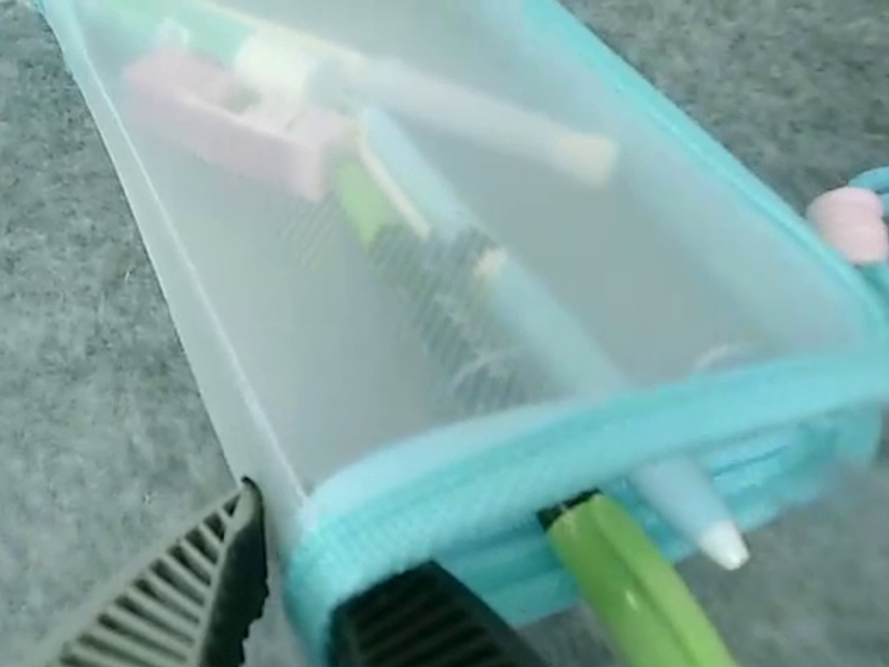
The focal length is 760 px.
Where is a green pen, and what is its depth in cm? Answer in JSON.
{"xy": [662, 635], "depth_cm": 10.3}
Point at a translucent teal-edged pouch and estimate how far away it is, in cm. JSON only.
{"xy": [479, 289], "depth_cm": 17.0}
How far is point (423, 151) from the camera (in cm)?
19.0
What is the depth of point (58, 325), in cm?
19.0
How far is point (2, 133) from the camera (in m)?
0.206
